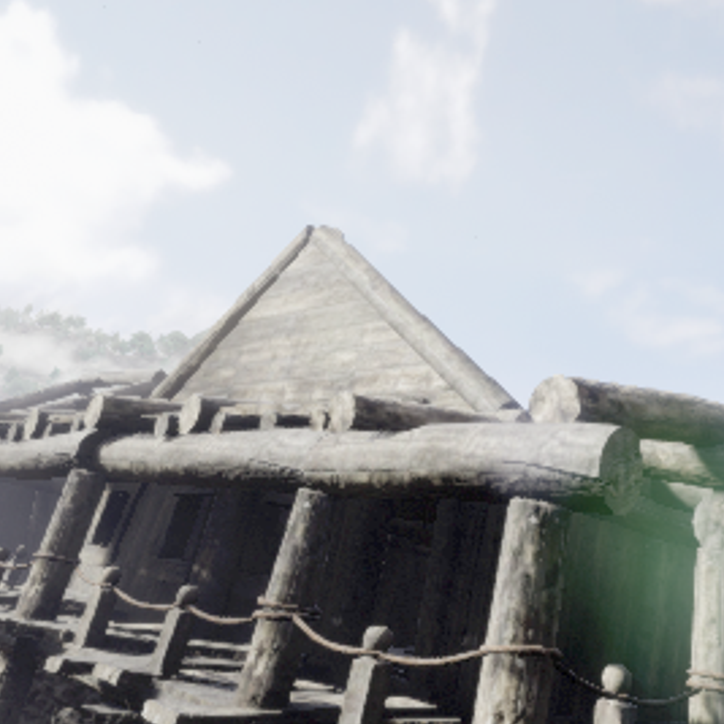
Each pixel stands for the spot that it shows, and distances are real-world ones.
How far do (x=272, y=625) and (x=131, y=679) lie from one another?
4.92 feet

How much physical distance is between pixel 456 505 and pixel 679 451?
2445mm

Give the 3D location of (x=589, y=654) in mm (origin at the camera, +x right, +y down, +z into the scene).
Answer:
(2421, 3107, 8872)

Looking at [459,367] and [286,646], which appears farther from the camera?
[459,367]

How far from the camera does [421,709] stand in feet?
24.5

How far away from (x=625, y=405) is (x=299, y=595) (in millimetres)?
2965

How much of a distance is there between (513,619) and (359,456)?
2061mm

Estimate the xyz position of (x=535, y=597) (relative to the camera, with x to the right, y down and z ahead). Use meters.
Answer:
(1.09, 1.47, 5.25)

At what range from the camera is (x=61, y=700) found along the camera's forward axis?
1289 cm

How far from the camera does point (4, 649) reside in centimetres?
956

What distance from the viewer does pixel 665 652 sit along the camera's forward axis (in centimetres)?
973

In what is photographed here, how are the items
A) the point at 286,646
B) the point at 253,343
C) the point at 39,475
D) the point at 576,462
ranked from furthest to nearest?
1. the point at 253,343
2. the point at 39,475
3. the point at 286,646
4. the point at 576,462

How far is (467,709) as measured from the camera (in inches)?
301

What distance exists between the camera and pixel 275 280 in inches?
539

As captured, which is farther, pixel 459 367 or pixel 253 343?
pixel 253 343

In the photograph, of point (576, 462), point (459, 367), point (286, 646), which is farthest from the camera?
point (459, 367)

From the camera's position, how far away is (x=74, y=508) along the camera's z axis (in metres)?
10.2

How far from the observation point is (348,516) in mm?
10245

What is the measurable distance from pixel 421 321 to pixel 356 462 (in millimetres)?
4143

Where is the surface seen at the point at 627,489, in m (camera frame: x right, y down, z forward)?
(1.72, 0.84, 5.41)

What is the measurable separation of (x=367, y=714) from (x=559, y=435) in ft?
7.40

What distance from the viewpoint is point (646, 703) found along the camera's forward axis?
19.4ft
